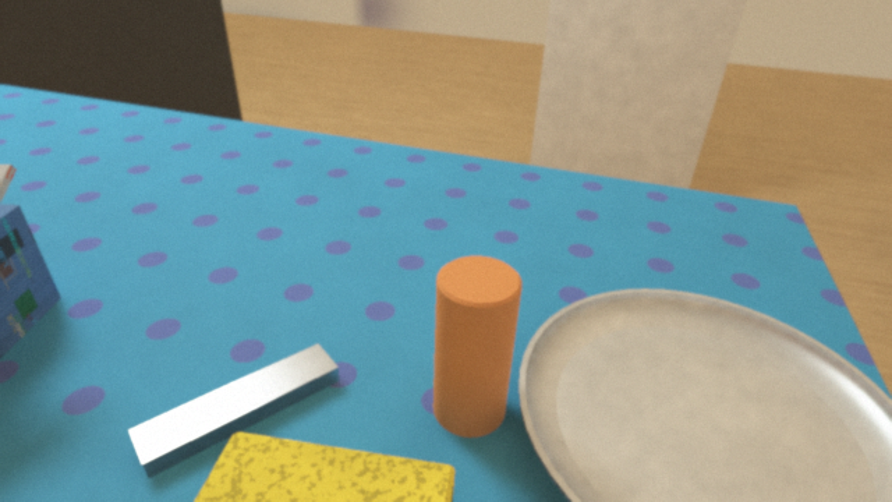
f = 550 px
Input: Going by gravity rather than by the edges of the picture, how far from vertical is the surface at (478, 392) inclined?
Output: 0 deg
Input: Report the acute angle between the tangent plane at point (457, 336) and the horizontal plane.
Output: 90 deg
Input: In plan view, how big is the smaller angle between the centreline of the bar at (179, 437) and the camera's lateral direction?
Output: 39 deg
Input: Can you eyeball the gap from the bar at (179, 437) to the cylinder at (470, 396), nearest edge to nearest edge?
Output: 5 cm
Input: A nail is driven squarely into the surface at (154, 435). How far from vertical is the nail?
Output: 0 deg
